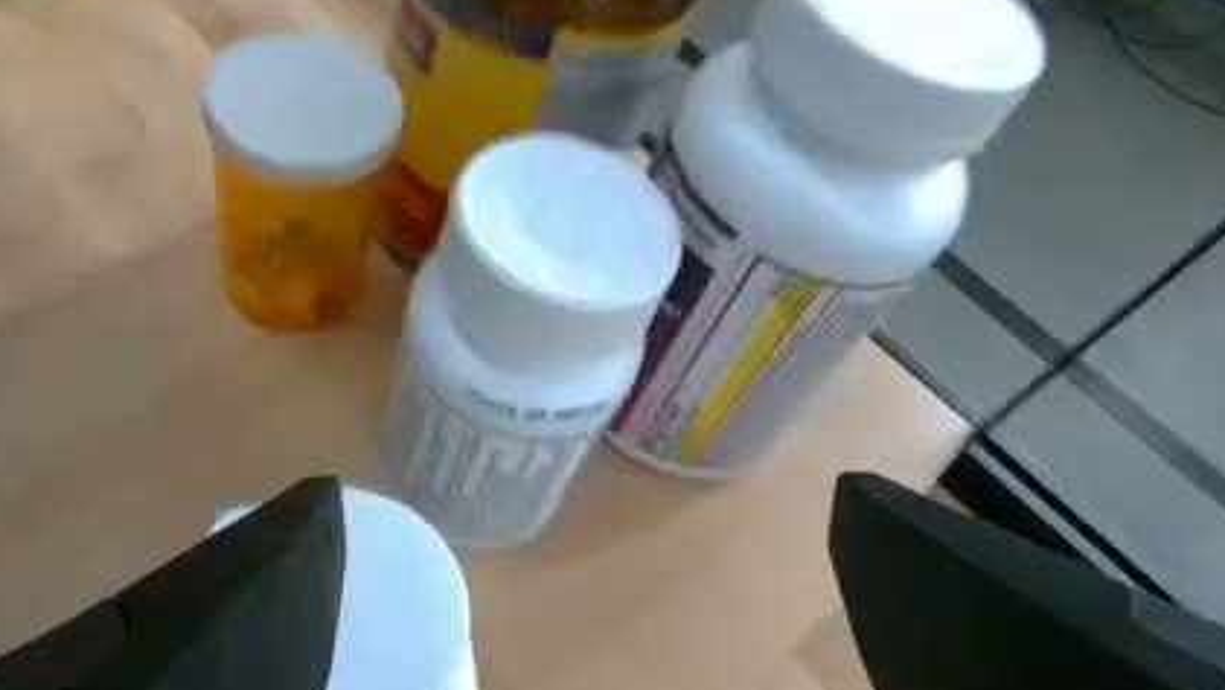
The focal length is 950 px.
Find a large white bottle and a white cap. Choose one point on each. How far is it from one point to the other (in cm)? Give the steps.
Large white bottle: pixel (822, 170), depth ~ 18.2 cm
White cap: pixel (292, 176), depth ~ 20.7 cm
Offset in the image plane ~ 10.8 cm
Depth offset = 20.7 - 18.2 = 2.5 cm
Straight-line distance = sqrt(offset in the image plane**2 + depth offset**2) = sqrt(10.8**2 + 2.5**2) = 11.1 cm
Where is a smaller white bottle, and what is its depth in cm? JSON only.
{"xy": [528, 327], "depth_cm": 17.2}
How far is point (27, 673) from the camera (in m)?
0.062
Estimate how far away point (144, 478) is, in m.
0.224
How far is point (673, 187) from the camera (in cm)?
20.0
